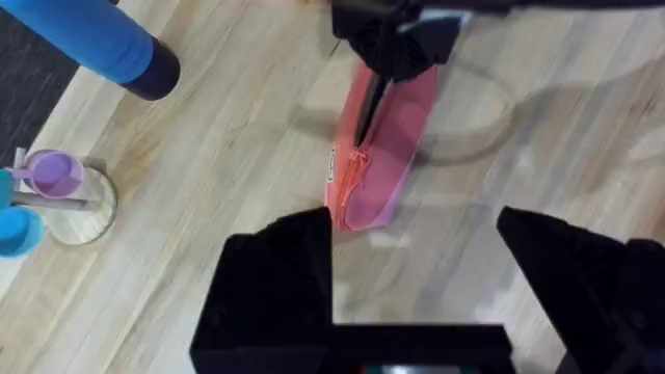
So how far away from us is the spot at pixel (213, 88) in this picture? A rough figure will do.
49 cm
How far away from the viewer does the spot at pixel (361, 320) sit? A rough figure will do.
42 cm
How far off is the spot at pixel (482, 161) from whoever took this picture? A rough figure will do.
42 cm
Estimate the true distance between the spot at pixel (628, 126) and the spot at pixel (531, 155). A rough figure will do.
10 cm
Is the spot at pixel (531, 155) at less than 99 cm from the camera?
yes
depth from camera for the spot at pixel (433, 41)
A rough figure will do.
24 cm
